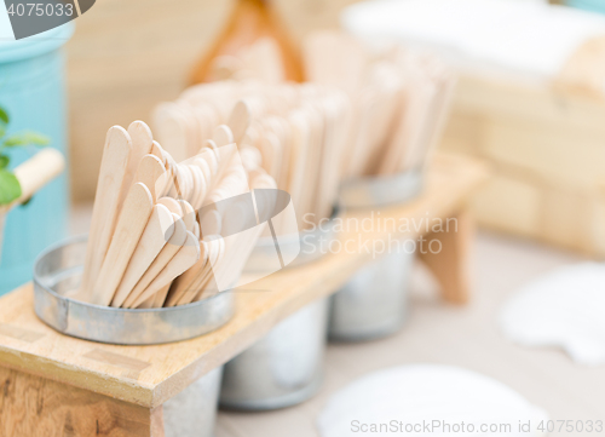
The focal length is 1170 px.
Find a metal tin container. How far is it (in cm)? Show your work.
Pixel: (114, 318)
Endpoints: (34, 285), (220, 326)
Apparent size = √((220 − 34)² + (326 − 285)²) = 190 px
Physical size ≈ 9.5 cm
Depth = focal length × physical size / apparent size = 1170 × 9.5 / 190 = 58.5 cm
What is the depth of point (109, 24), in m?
1.007
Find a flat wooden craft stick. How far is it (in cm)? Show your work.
Pixel: (105, 206)
Endpoints: (85, 300), (121, 127)
Apparent size = √((121 − 85)² + (300 − 127)²) = 177 px
Physical size ≈ 8.6 cm
Depth = focal length × physical size / apparent size = 1170 × 8.6 / 177 = 56.8 cm
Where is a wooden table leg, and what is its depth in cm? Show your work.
Pixel: (451, 257)
Endpoints: (450, 302), (453, 217)
Apparent size = √((453 − 450)² + (302 − 217)²) = 85 px
Physical size ≈ 6.1 cm
Depth = focal length × physical size / apparent size = 1170 × 6.1 / 85 = 84.0 cm
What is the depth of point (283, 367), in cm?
68.6
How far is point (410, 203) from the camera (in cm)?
75.4
